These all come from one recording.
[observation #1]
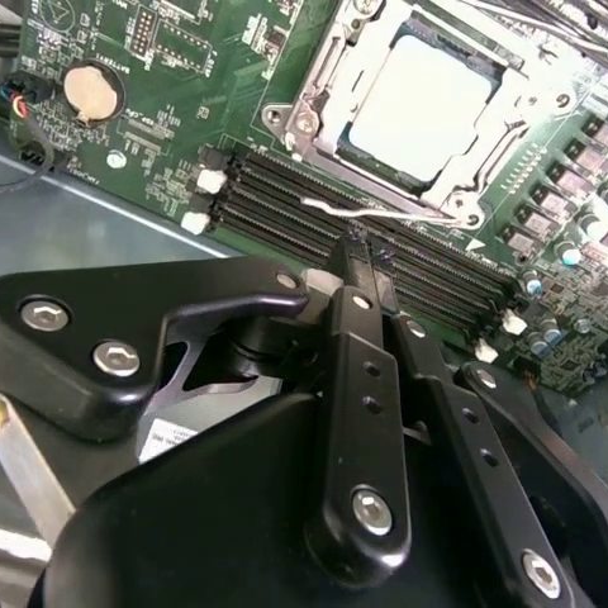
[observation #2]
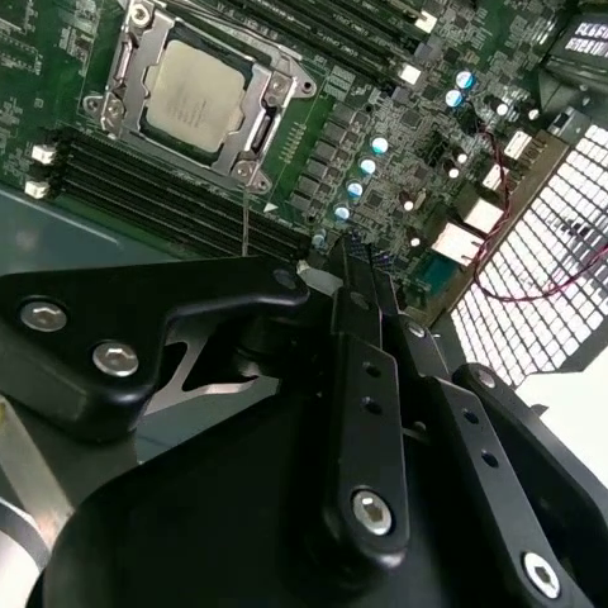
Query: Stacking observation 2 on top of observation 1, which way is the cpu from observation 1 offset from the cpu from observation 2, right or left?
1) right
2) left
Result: 1
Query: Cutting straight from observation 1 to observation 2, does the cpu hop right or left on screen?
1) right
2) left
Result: 2
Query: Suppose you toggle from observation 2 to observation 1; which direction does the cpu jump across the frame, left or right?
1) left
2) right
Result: 2
